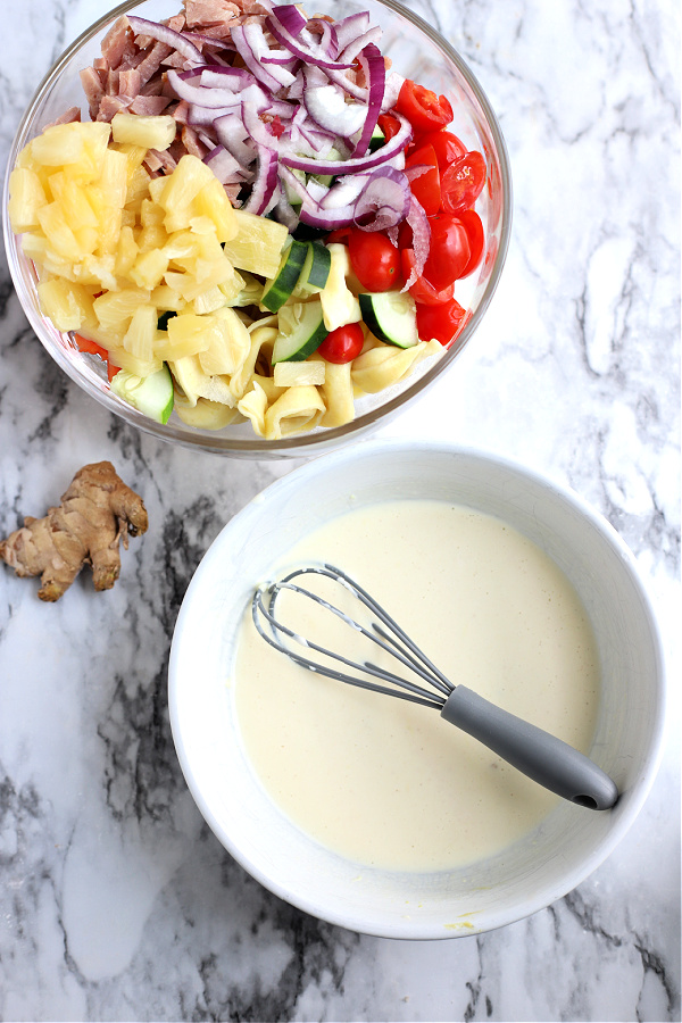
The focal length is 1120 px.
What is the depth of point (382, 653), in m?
0.55
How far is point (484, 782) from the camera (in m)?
0.54
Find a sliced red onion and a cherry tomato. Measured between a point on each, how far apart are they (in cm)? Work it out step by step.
Sliced red onion: pixel (358, 160), depth ≈ 47.4 cm
Cherry tomato: pixel (446, 251), depth ≈ 47.7 cm
Gap in the image plane ≈ 5.3 cm
Depth gap = 47.7 - 47.4 = 0.3 cm
Distance = √(gap in the image plane² + depth gap²) = √(5.3² + 0.3²) = 5.3 cm
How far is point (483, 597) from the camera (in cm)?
55.3
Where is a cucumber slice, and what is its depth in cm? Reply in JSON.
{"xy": [284, 276], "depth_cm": 47.3}
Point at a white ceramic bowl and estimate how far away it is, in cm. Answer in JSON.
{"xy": [302, 854], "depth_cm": 53.5}
